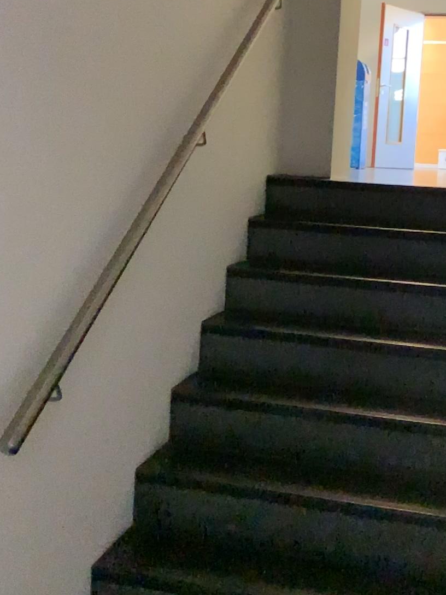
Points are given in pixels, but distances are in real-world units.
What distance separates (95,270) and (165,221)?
468mm

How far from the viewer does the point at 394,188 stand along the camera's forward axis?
3.71 m

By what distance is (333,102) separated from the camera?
161 inches

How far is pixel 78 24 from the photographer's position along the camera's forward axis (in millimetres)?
1939

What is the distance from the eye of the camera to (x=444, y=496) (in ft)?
8.04

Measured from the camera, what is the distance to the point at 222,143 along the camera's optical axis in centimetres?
309

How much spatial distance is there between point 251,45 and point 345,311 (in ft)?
3.61

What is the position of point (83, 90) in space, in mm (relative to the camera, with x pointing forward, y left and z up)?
(1995, 322, 476)

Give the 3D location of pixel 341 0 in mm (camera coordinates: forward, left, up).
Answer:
(3947, -549, 1384)

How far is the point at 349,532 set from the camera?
94.9 inches

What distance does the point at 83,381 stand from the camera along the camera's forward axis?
2169 millimetres

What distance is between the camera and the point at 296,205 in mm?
3611

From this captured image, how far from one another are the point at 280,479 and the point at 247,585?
38 centimetres

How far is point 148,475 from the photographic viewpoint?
263 centimetres

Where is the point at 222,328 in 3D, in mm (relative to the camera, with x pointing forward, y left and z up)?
(3139, 1, -108)
